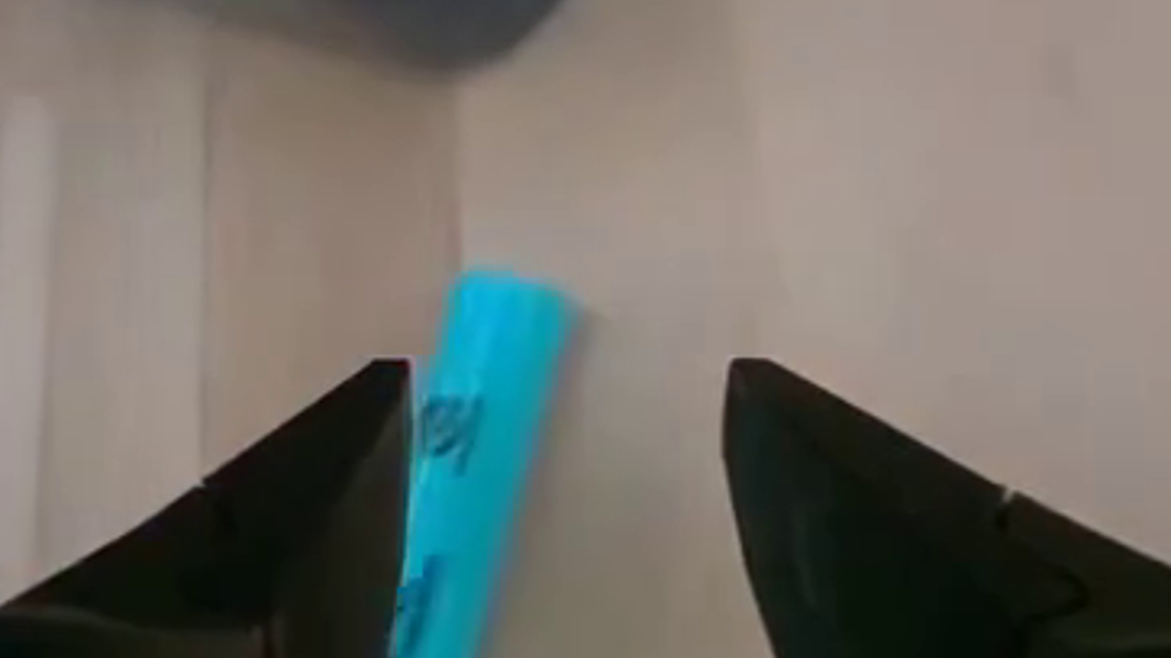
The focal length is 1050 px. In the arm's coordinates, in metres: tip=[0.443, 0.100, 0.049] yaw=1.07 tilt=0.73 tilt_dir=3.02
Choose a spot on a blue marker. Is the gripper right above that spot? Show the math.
Blue marker: pixel (491, 378)
Going straight down, the gripper lands at: (654, 448)
Offset right in the picture ≈ -0.021 m
Offset up in the picture ≈ 0.009 m
Picture right, in the arm's axes = (cos(yaw), sin(yaw)) = (cos(1.07), sin(1.07)) = (0.480, 0.877)
Picture up, in the arm's axes = (-sin(yaw), cos(yaw)) = (-0.877, 0.480)
Move = offset right * picture right + offset up * picture up = -0.021 * (0.480, 0.877) + 0.009 * (-0.877, 0.480) = (-0.018, -0.014) m
Goal = tip + move = (0.443, 0.100) + (-0.018, -0.014) = (0.425, 0.086) m
Distance to move = sqrt((-0.018)^2 + (-0.014)^2) = 0.023 m
Lined up (within 0.02 m)? 0.023 >= 0.02, so no
